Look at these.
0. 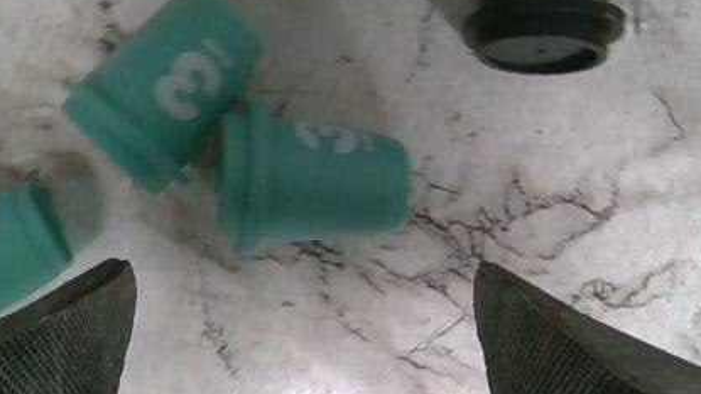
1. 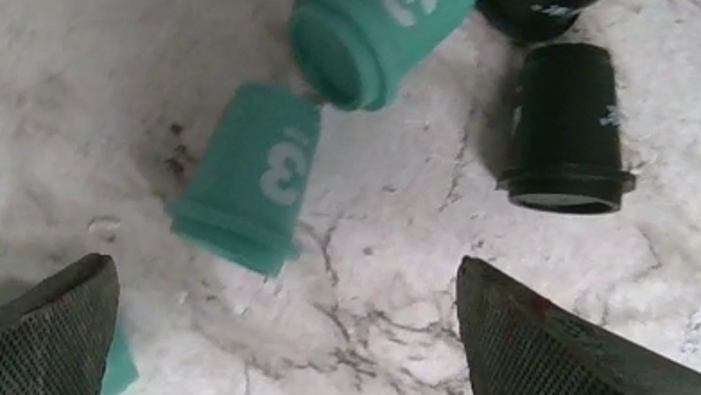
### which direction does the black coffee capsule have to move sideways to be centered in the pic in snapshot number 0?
left

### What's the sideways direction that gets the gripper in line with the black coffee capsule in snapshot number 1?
right

